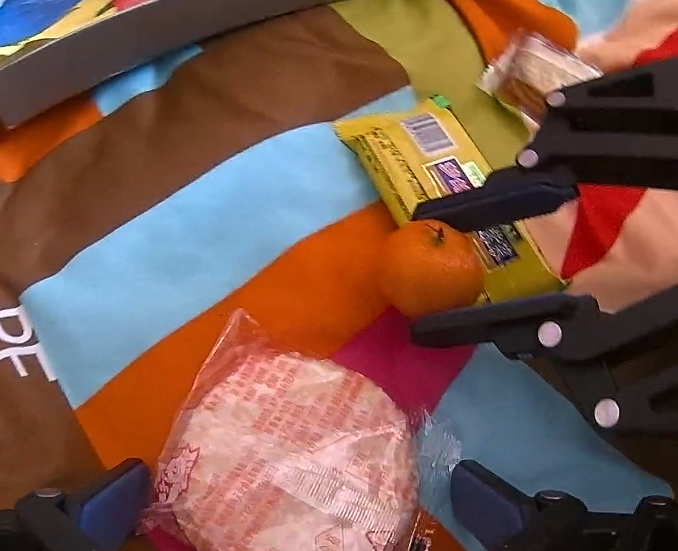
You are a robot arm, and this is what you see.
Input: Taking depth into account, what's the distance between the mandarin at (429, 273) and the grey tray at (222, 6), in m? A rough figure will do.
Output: 0.16 m
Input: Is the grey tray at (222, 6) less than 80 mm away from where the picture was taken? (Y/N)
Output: N
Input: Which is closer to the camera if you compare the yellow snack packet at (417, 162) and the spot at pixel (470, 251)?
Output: the spot at pixel (470, 251)
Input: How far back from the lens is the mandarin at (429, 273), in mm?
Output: 152 mm
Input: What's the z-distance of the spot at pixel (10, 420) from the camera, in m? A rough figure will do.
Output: 0.13 m
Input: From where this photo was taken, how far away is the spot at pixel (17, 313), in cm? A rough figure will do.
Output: 15 cm
